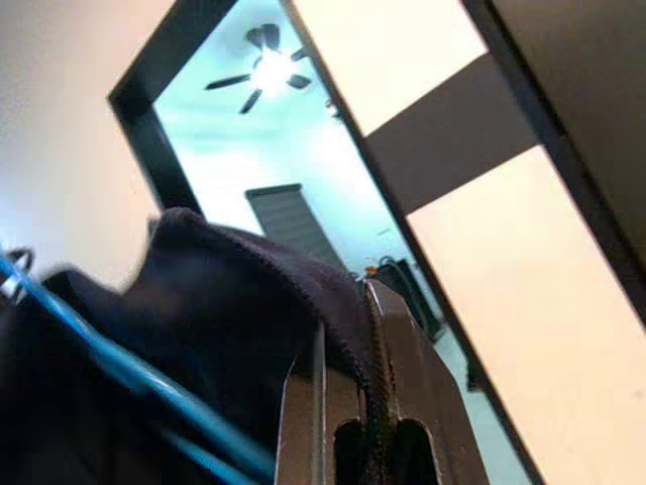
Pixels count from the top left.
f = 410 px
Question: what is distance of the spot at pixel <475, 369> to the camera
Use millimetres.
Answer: Depth: 884 mm.

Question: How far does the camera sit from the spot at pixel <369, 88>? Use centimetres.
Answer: Estimated at 96.7 cm.

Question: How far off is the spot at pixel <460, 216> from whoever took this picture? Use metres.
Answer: That's 0.875 m.

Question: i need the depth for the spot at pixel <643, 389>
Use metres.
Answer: Roughly 0.729 m.

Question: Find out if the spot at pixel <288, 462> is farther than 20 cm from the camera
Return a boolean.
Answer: False

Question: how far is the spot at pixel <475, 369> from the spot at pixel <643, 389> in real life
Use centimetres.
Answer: Straight line: 28.8 cm.

